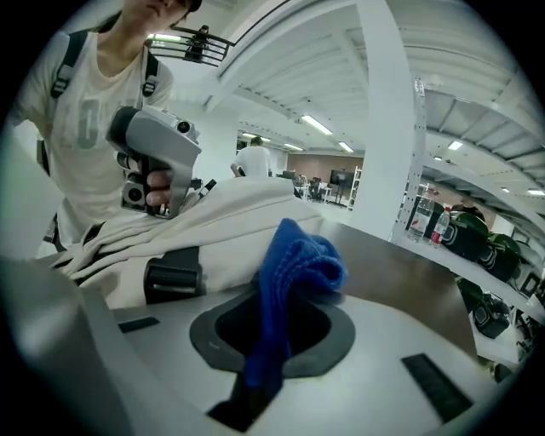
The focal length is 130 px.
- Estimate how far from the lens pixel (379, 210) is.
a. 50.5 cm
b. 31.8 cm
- a. 50.5 cm
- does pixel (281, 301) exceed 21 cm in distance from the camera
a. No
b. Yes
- a. No
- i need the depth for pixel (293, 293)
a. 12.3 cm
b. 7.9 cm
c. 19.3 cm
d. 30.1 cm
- b. 7.9 cm
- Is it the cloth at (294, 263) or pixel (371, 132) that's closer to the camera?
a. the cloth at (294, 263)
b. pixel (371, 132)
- a. the cloth at (294, 263)
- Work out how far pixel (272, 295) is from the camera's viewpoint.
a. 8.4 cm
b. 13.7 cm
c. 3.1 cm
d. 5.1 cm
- a. 8.4 cm
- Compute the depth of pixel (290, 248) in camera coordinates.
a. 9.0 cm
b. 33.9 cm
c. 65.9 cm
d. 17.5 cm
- a. 9.0 cm
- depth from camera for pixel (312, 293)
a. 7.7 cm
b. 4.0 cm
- a. 7.7 cm
